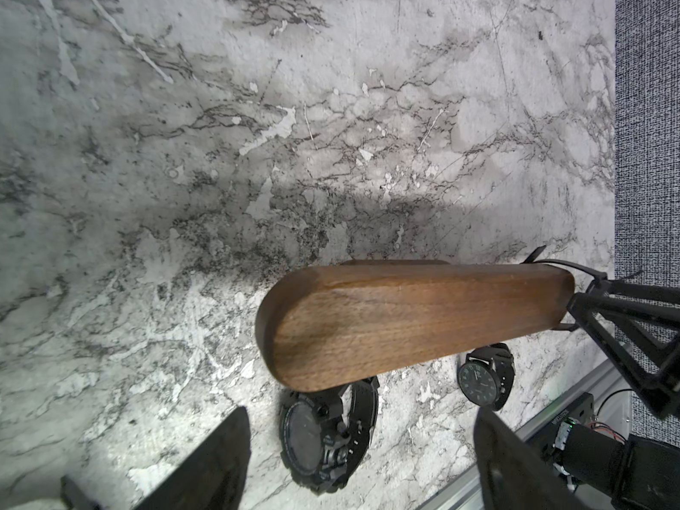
If a rail moved the gripper sideways until it reached the green-dialled watch at (486, 381), would it carry the gripper left or right in the camera image?
1. left
2. right
2
If x increases rightward in the image, is the image x of the green-dialled watch at (486, 381) minus the image x of the chunky watch at (328, 440) positive or negative?
1. negative
2. positive
2
